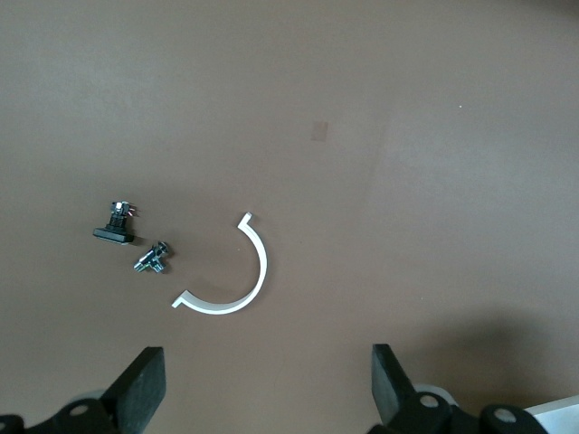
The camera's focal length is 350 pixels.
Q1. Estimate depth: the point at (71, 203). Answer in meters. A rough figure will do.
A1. About 0.56 meters from the camera.

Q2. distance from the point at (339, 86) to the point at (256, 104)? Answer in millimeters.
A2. It's about 127 millimeters.

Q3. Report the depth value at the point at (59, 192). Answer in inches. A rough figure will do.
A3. Depth: 22 inches.

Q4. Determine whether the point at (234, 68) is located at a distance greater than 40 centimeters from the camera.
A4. yep

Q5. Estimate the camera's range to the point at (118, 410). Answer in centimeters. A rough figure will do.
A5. Roughly 11 centimeters from the viewpoint.

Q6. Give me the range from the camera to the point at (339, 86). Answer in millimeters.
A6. Close to 521 millimeters.

